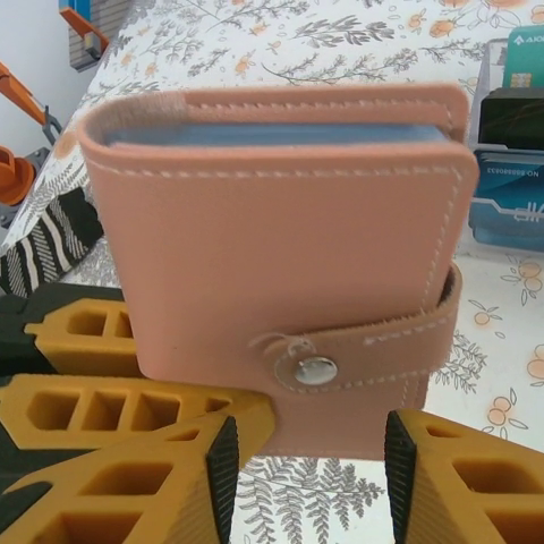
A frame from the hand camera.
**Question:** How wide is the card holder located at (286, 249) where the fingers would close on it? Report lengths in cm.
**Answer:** 7.3 cm

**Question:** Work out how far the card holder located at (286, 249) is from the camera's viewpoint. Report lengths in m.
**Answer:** 0.086 m

